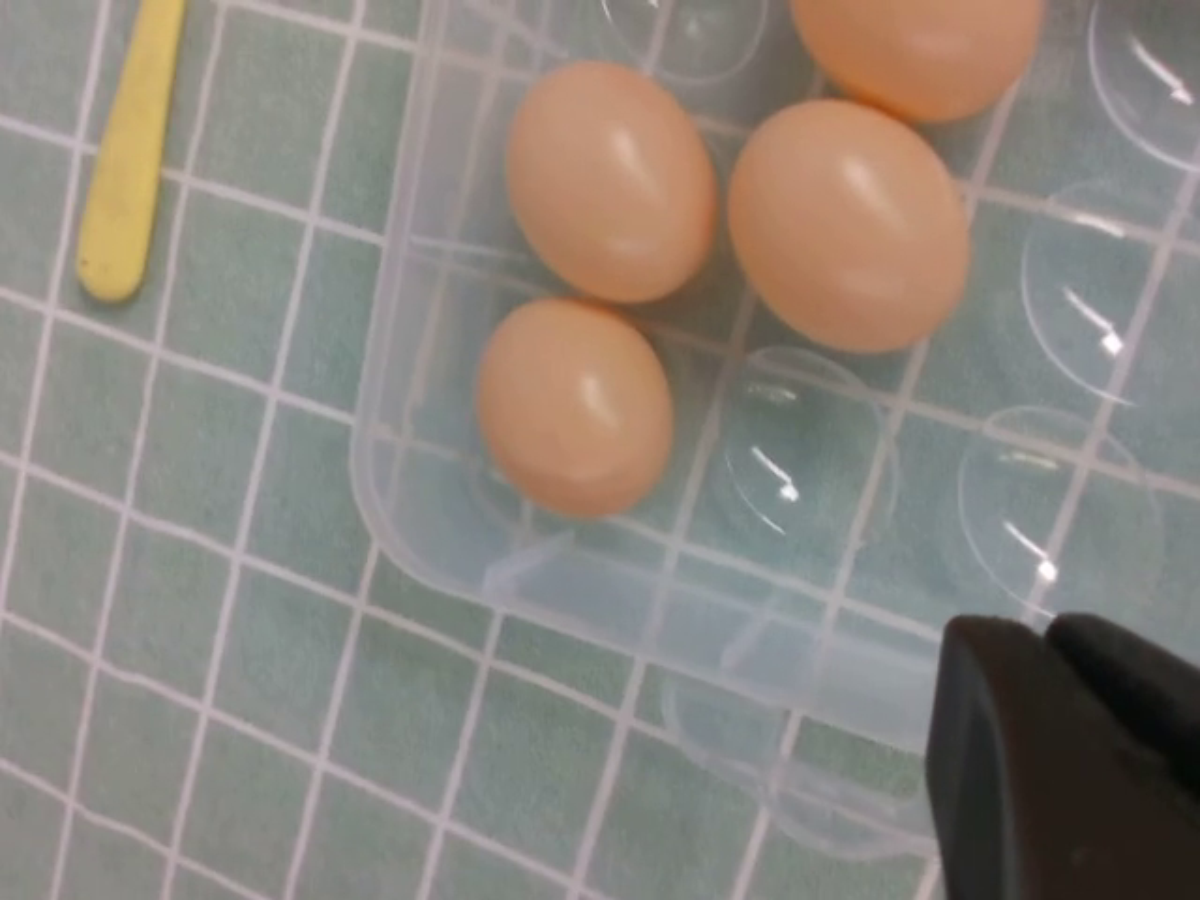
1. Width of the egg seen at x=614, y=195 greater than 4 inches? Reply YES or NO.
NO
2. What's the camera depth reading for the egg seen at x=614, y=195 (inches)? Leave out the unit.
8.9
